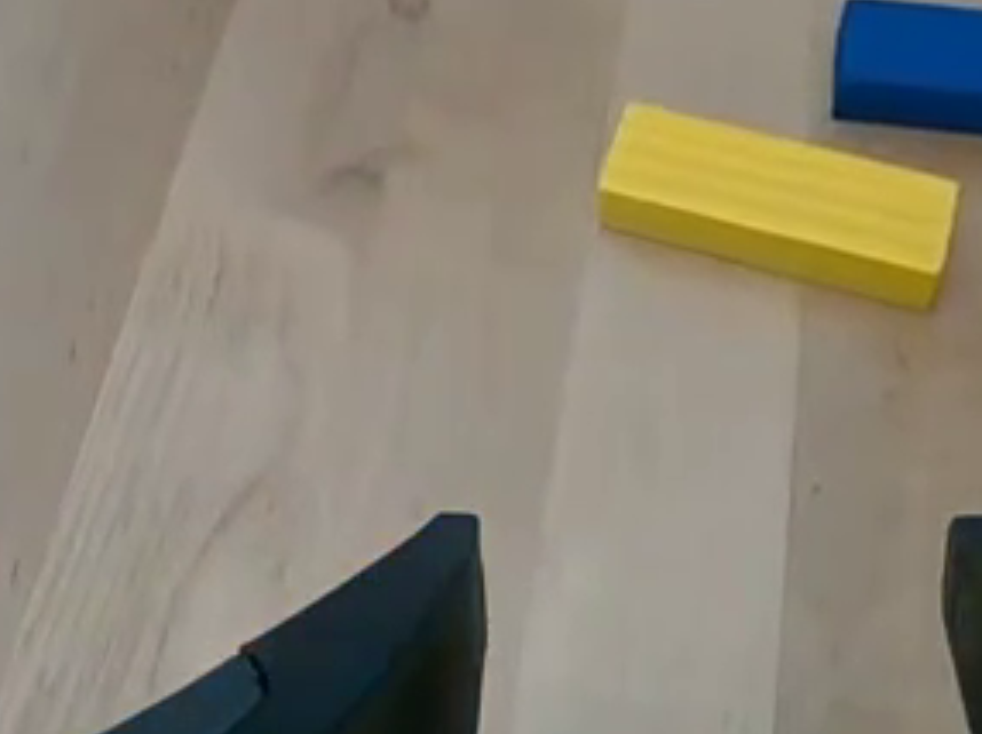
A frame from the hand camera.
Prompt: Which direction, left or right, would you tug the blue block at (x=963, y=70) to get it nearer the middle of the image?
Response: Left.

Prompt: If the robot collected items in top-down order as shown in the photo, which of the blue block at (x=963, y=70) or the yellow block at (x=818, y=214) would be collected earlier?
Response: The blue block.

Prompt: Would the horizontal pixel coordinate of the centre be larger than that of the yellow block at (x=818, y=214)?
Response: No.

